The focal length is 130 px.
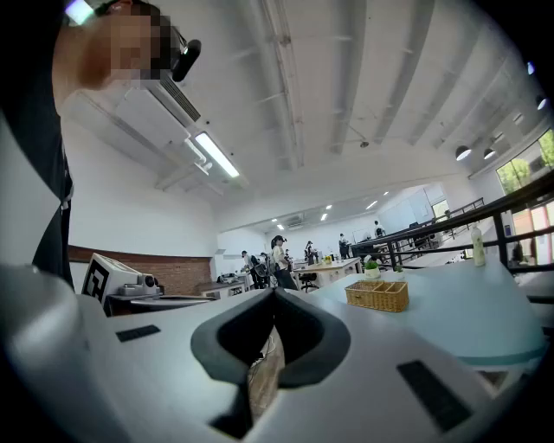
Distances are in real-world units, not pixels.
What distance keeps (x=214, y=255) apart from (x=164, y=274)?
57.13 inches

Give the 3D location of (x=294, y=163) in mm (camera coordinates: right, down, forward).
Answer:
(448, -1576, 3143)

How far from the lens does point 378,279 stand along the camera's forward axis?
2.580 feet

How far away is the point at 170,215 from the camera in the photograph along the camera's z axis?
223.0 centimetres

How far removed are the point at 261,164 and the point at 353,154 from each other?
2660 millimetres

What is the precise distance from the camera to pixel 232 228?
11.411 ft

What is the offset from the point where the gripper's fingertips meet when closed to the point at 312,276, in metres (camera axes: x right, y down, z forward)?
(0.968, 1.345, 3.217)

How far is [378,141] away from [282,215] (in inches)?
142.12

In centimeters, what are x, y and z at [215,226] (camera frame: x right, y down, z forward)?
(-177.5, 4.7, 358.8)

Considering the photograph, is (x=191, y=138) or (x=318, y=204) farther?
(x=318, y=204)

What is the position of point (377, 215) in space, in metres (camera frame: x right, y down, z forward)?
(4.410, -0.386, 4.904)

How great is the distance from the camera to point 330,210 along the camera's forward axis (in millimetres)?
5390

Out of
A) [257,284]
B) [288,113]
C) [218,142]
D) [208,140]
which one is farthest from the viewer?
[257,284]

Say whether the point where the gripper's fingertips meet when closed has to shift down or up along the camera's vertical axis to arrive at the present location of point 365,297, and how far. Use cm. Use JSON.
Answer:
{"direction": "down", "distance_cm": 28.4}

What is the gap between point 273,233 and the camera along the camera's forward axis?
591.5 cm

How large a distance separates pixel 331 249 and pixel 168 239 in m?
5.38

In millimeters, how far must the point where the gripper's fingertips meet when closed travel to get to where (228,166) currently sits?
2476

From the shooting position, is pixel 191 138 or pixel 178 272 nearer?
pixel 191 138

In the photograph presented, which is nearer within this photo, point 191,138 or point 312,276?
point 191,138

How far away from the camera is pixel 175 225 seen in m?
2.32

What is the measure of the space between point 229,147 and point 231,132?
0.34 metres

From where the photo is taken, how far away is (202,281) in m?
2.79

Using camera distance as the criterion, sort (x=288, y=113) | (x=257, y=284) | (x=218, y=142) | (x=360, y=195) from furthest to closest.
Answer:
(x=257, y=284) → (x=360, y=195) → (x=218, y=142) → (x=288, y=113)

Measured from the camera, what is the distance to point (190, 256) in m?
2.51

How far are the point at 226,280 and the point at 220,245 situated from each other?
1.53 m

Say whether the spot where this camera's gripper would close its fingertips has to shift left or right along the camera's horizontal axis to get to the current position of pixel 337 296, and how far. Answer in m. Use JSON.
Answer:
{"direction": "right", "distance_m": 0.399}

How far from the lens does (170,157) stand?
188.6cm
